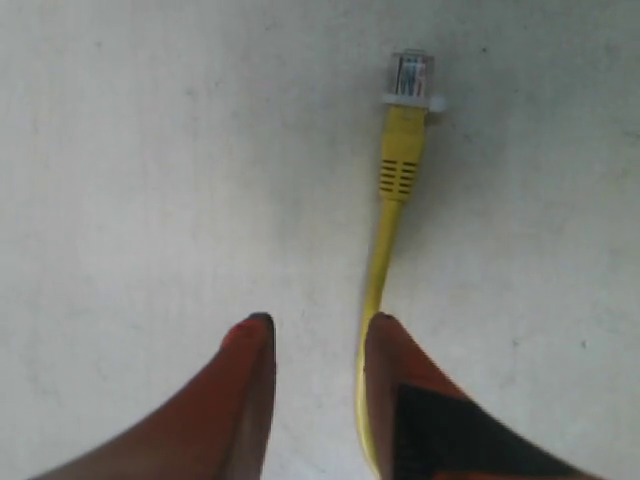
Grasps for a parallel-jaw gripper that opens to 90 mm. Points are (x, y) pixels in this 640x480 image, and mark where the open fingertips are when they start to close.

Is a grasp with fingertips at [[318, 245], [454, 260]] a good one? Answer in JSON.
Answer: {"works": false, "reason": "misses"}

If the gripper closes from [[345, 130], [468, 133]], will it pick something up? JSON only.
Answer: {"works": true}

